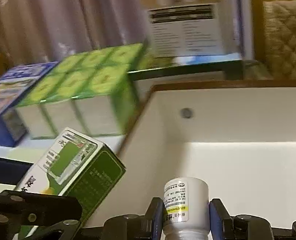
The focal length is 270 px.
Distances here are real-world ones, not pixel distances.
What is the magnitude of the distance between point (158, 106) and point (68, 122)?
8.56 inches

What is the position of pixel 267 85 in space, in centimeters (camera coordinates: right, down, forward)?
(16.9, -5.1, 36.4)

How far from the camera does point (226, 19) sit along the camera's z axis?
0.414 m

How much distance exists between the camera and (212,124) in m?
0.431

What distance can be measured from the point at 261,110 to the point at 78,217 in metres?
0.327

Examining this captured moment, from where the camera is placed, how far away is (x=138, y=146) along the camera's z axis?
0.357 meters

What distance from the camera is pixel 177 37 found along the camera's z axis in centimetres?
45.1

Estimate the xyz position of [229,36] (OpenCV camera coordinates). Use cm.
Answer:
(13.4, -14.4, 43.4)

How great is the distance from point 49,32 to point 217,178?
1664 millimetres

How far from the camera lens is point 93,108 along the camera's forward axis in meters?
0.512

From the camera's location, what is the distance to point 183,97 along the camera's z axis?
1.368 feet

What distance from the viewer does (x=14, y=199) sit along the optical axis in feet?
0.370

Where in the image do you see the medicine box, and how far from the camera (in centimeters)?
(74, 175), 16.4 centimeters

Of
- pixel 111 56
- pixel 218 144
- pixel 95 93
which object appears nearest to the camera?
pixel 218 144

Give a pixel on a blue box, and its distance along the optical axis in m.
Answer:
(1, 103), 0.609 m

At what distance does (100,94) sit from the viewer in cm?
49.6

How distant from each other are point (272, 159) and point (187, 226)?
1.068ft

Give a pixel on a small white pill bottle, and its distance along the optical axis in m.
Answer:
[186, 217], 0.113 m

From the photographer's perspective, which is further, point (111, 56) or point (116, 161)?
point (111, 56)

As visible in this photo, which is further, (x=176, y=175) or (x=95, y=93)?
(x=95, y=93)
